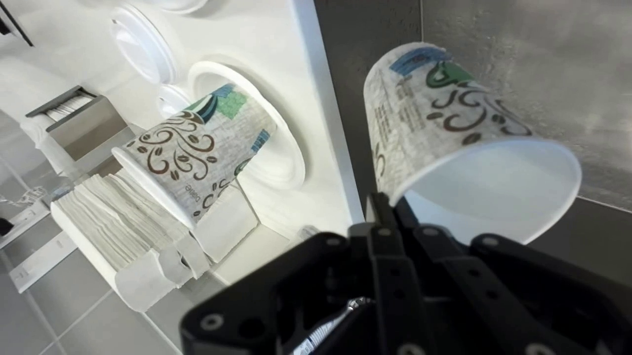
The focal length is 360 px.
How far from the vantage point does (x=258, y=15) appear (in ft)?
0.80

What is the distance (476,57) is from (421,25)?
62 mm

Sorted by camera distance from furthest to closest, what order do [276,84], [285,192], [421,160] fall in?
[285,192], [276,84], [421,160]

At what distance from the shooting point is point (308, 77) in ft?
0.85

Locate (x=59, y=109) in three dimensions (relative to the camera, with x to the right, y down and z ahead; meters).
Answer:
(-0.482, -0.130, 0.677)

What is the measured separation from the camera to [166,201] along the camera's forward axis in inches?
10.55

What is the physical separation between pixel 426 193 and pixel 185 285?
43.1cm

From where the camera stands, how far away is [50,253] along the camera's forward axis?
0.64 meters

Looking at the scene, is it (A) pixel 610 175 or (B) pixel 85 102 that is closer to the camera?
(A) pixel 610 175

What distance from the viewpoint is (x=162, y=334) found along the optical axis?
18.91 inches

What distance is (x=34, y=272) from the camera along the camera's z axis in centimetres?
61.4

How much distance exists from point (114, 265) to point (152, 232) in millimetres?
58

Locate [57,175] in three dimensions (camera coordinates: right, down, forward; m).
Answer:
(-0.551, -0.007, 0.766)

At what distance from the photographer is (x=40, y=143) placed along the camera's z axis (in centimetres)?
61.8

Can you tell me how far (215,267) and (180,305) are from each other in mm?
66

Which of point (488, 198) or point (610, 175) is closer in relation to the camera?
point (488, 198)

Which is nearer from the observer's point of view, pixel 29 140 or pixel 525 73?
pixel 525 73

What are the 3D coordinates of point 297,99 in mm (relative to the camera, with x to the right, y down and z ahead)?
(-16, -62, 283)

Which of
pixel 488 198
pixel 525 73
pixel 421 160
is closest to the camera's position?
pixel 421 160

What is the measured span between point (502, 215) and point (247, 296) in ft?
0.49

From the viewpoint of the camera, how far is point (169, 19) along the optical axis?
324 mm

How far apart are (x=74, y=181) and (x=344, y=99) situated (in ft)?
1.93

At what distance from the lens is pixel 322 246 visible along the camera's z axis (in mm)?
116
